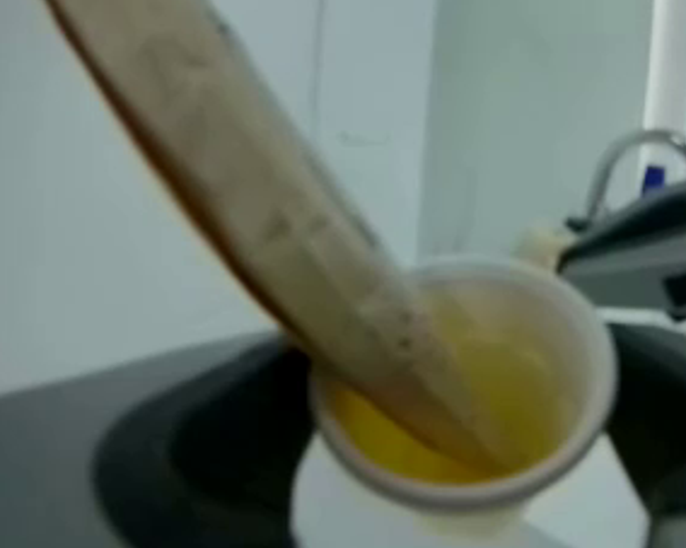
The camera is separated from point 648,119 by 1062 mm.
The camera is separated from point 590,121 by 743 mm.
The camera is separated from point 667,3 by 793 mm.
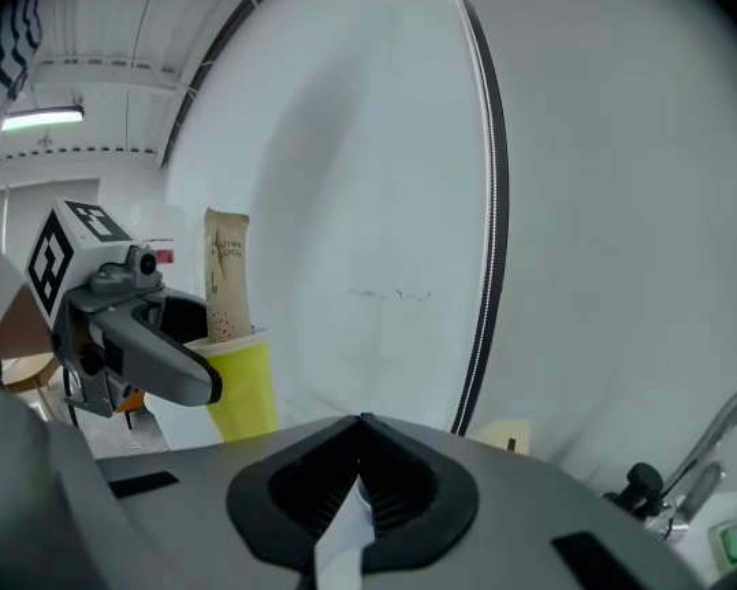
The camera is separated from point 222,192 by 535 mm.
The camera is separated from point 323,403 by 327 mm.
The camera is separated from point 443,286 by 197 mm.
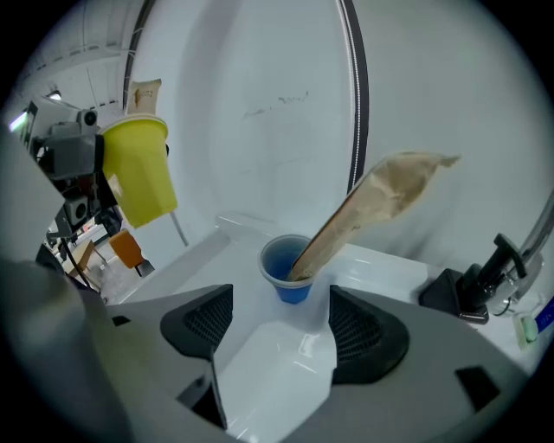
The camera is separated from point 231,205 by 313 mm.
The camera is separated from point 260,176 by 219 mm.
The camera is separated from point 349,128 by 116 mm.
